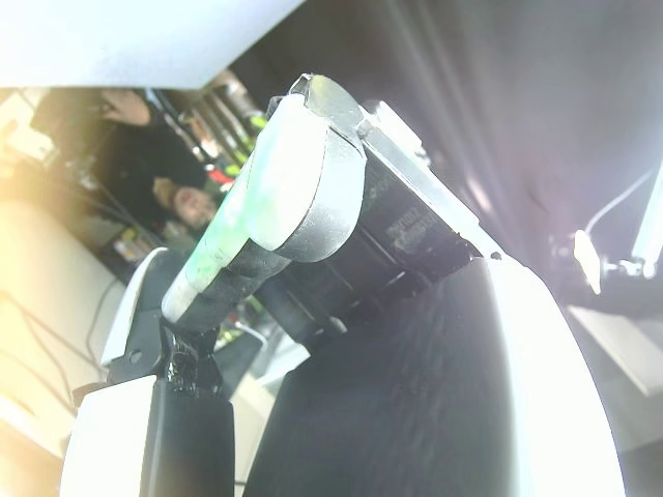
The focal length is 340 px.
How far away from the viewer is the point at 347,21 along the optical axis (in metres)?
0.654

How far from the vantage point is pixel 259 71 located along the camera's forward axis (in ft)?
2.339

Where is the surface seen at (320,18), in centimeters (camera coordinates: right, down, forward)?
(-6.6, -47.7, 65.6)

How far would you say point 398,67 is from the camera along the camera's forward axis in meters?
0.695

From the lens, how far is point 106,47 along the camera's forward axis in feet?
1.080

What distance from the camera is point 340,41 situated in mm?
679

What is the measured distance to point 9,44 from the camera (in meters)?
0.246

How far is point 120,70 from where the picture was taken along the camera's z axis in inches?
15.13

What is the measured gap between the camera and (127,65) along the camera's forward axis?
0.382 metres

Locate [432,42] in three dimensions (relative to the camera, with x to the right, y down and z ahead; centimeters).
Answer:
(15.0, -42.6, 65.3)

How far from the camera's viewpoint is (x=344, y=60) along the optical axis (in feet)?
2.296
